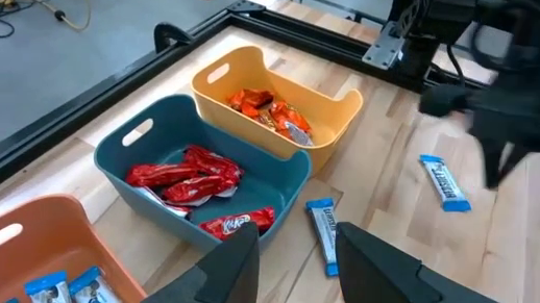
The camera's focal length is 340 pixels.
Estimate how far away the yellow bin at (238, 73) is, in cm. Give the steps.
Actual span ≈ 21.2 cm
Edges: (206, 68), (341, 136)
Span in the image = √((341 - 206)² + (136 - 68)²) = 151 px
Depth = focal length · actual span / span in the image = 340 · 21.2 / 151 = 47.7 cm
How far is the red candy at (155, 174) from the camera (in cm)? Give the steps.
Actual span ≈ 8.1 cm
Edges: (126, 176), (198, 173)
Span in the image = √((198 - 126)² + (176 - 173)²) = 72 px
Depth = focal length · actual span / span in the image = 340 · 8.1 / 72 = 38.2 cm
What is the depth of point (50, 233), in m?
0.323
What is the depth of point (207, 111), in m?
0.422
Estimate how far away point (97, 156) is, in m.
0.337
